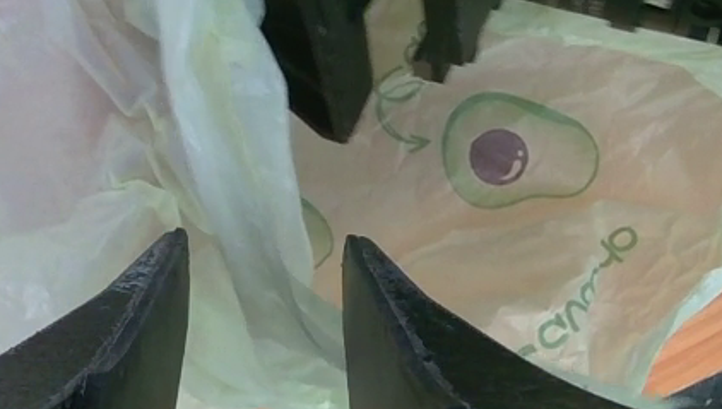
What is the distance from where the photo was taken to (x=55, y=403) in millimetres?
68

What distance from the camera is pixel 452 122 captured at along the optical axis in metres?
0.290

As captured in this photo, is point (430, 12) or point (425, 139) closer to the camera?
point (430, 12)

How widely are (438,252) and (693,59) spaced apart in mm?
112

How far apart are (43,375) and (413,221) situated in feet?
0.745

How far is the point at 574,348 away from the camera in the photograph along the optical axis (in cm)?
28.4

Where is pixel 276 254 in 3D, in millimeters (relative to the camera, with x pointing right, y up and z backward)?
(-18, -10, -151)

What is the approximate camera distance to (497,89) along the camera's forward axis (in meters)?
0.288

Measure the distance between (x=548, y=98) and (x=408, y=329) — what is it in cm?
20.8

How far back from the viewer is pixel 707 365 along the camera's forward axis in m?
0.345

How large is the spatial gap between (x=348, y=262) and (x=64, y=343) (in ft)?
0.197

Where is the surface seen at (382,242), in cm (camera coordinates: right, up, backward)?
(0.7, -1.4, -29.7)

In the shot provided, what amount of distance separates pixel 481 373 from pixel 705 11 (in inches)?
4.59

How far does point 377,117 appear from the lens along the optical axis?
287 millimetres

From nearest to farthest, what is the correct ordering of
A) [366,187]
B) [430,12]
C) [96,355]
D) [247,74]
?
[96,355] → [247,74] → [430,12] → [366,187]

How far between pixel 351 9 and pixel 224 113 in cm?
4.3

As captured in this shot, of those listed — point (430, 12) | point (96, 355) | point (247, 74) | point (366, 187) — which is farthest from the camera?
point (366, 187)

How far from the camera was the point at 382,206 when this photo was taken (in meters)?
0.294

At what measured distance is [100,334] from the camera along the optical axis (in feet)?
0.300

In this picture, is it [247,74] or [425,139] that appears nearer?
[247,74]

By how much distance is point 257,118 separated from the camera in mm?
148

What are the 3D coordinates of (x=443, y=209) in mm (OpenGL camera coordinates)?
(32, -2, -299)
